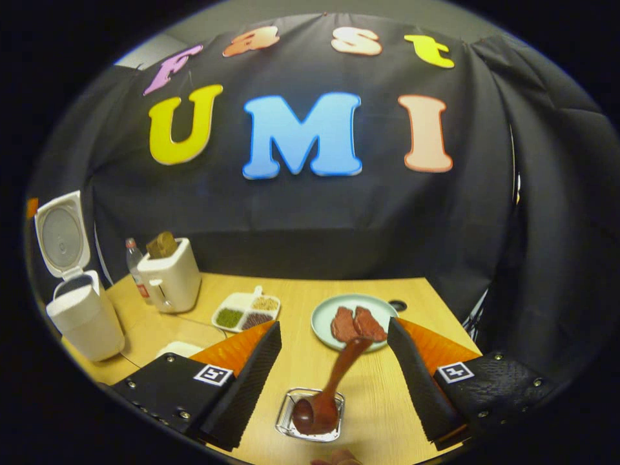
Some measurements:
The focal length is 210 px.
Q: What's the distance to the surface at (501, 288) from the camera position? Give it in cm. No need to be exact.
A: 47 cm or so.
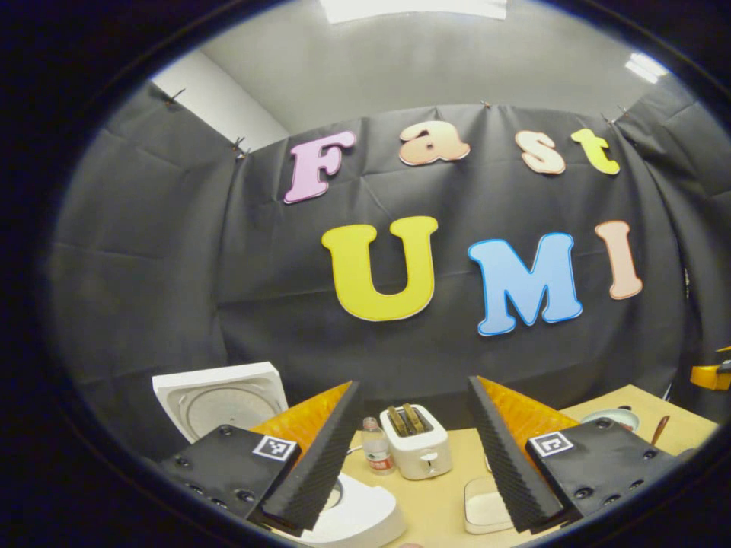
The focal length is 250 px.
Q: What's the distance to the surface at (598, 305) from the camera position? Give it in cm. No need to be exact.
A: 52 cm or so.
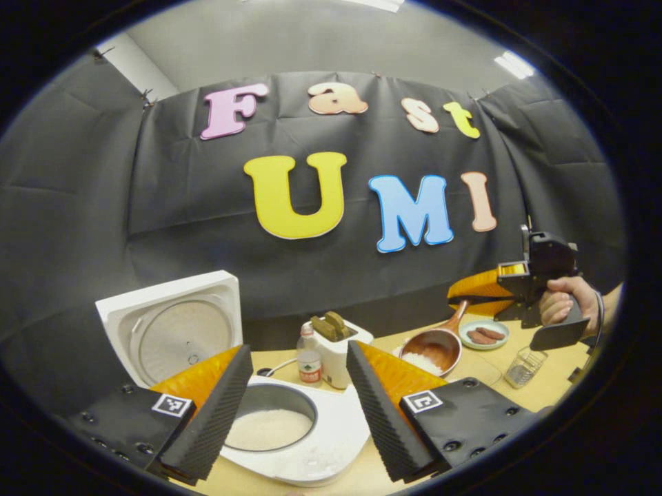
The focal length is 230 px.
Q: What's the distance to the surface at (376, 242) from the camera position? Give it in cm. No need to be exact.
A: 80 cm or so.
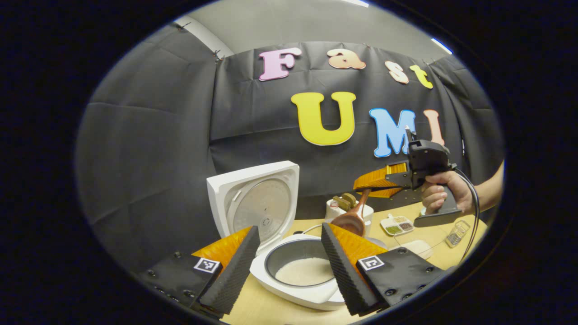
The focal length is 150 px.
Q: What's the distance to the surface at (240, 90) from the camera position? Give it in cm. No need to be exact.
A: 75 cm or so.
